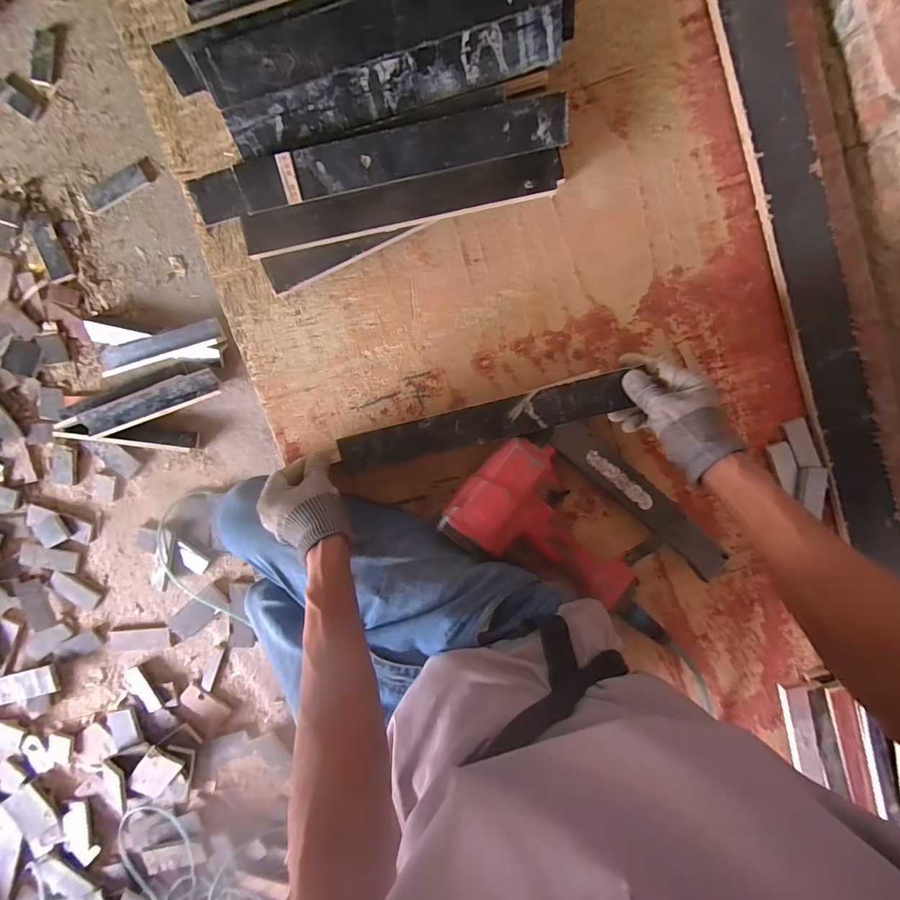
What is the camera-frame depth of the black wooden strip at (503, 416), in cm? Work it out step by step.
Opposite edges: (341, 459), (623, 389)
Physical size across the line of sight ≈ 34.7 cm
Size in the image = √((623 - 341)² + (459 - 389)²) = 291 px
Focal length ≈ 410 px
Depth = focal length × physical size / size in the image = 410 × 34.7 / 291 = 48.9 cm
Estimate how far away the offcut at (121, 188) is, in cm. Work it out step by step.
Opposite edges: (87, 204), (155, 165)
Physical size across the line of sight ≈ 21.6 cm
Size in the image = √((155 - 87)² + (204 - 165)²) = 78 px
Depth = focal length × physical size / size in the image = 410 × 21.6 / 78 = 113.5 cm
